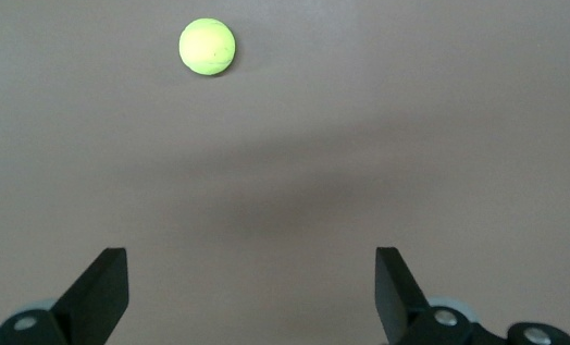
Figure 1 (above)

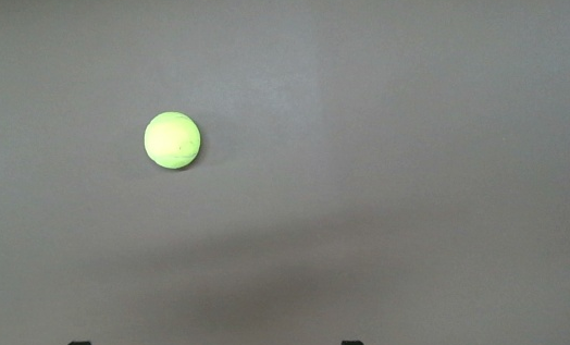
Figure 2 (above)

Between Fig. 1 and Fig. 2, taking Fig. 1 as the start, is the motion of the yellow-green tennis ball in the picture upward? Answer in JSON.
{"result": "no"}
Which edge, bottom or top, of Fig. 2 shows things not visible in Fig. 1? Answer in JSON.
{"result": "top"}
